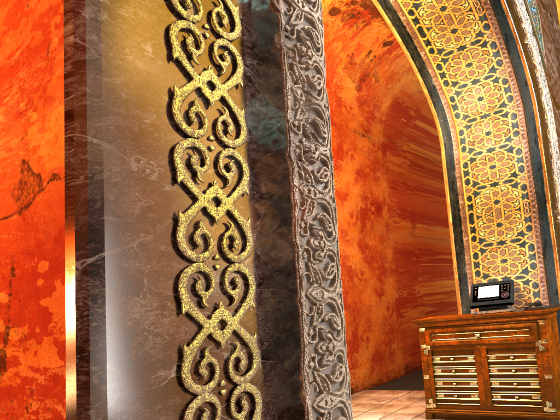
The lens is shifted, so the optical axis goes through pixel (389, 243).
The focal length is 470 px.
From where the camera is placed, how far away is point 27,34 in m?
1.21

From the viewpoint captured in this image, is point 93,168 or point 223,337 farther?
point 223,337

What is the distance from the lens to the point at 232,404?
4.13 ft

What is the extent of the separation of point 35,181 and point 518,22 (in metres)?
4.61

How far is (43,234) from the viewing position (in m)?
1.10

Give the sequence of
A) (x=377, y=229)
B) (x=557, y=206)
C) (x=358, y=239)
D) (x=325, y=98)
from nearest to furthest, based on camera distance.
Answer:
1. (x=325, y=98)
2. (x=557, y=206)
3. (x=358, y=239)
4. (x=377, y=229)

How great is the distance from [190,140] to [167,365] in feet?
1.95

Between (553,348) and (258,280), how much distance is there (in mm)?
3675

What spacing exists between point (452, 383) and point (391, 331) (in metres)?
3.03

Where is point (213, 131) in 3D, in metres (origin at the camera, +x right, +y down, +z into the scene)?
(-0.53, -0.32, 1.35)

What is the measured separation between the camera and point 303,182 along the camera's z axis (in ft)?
4.97

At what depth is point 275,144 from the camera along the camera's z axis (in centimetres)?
156

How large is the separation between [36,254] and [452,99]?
4.67m

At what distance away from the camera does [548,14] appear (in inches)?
243

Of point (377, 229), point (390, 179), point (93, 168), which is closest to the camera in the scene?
point (93, 168)

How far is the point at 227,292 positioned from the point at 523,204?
407 cm

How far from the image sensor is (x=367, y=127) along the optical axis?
799 centimetres

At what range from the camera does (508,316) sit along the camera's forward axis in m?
4.47

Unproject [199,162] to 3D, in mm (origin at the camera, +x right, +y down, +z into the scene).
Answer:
(-541, -226, 1297)

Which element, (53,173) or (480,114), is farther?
(480,114)

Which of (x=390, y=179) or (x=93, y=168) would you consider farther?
(x=390, y=179)

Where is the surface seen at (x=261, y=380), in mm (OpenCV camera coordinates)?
(-379, 403, 1370)

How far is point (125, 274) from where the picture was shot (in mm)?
1084
